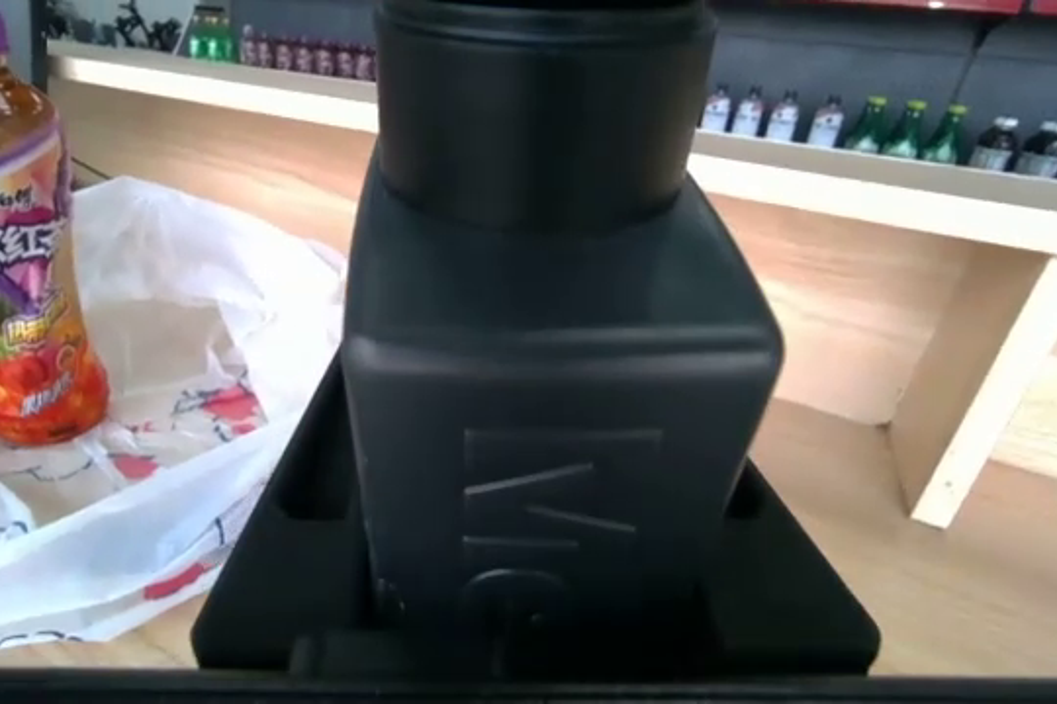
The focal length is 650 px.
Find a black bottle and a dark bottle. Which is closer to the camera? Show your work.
Black bottle: at (560, 349), depth: about 5.2 cm
Dark bottle: at (1034, 159), depth: about 99.5 cm
Depths: 5.2 < 99.5
Closer: black bottle
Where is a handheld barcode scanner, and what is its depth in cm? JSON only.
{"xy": [525, 540], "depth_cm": 6.5}
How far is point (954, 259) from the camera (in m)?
0.401
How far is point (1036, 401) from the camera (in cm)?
40.7
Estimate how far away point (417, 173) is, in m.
0.063
